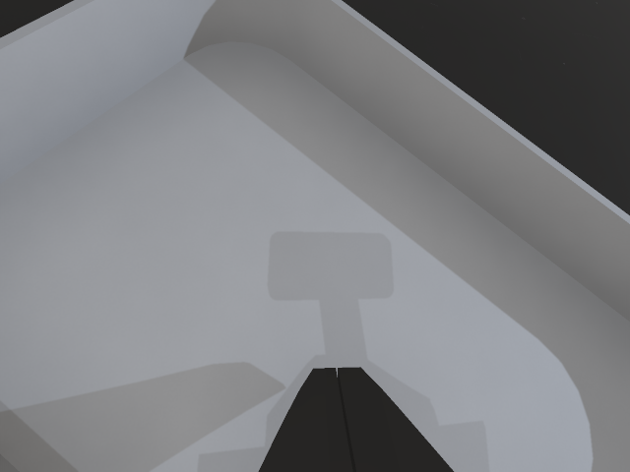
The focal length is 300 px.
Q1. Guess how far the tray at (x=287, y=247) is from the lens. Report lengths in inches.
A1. 5.2 inches

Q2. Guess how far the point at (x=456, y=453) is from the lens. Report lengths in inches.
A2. 4.6 inches

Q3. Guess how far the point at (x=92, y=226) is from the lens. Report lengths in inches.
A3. 4.7 inches

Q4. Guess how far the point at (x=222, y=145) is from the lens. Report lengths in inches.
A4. 5.5 inches

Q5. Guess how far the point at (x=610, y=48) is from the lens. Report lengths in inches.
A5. 8.9 inches

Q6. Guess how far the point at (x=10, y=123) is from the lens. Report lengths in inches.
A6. 4.2 inches

